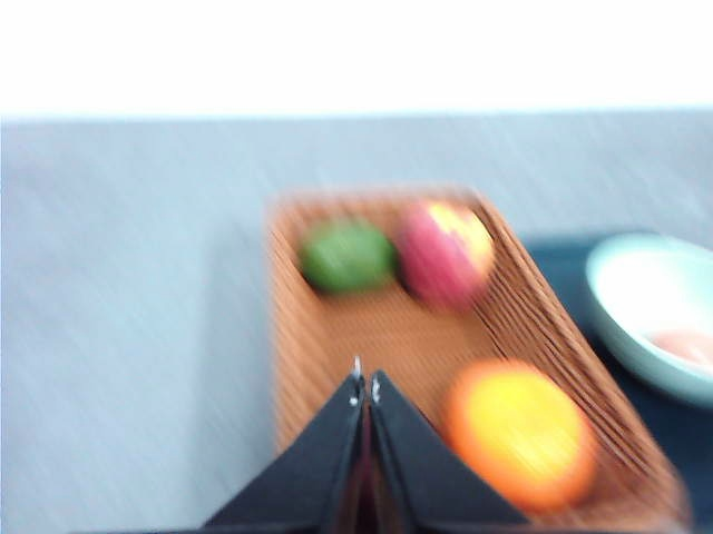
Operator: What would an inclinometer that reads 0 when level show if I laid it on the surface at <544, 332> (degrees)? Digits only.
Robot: 65
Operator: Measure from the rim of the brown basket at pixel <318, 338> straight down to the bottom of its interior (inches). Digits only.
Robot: 2.2
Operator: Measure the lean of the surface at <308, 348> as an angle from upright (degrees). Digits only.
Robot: 23
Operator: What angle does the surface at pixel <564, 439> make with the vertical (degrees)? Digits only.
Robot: 64
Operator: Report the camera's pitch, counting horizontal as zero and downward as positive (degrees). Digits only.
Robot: 40
